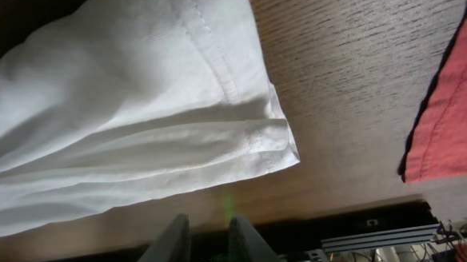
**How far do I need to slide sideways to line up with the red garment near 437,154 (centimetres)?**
right by 15.1

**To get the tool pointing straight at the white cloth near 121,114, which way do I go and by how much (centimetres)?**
left by 4.4 and up by 2.6

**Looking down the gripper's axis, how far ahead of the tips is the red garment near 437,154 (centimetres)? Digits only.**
7.8

